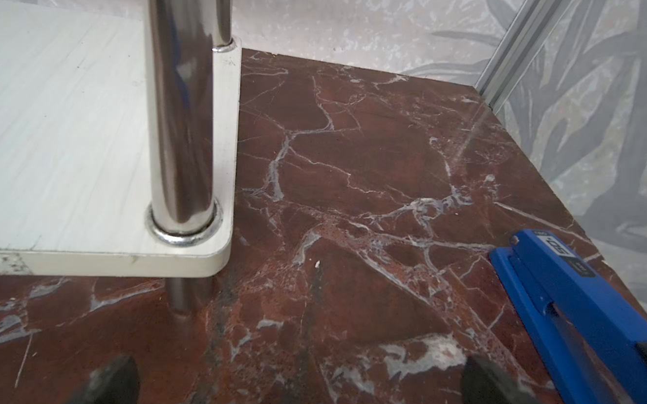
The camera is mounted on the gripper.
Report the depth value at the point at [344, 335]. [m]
It's 0.194 meters away.

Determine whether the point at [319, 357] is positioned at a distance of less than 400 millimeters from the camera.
Yes

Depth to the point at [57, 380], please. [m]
Roughly 0.144 meters from the viewpoint.

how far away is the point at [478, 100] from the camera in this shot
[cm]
It's 43.9 centimeters away.

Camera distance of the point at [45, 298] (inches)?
The point at [45, 298] sits about 6.4 inches away.

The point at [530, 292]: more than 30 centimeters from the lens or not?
No

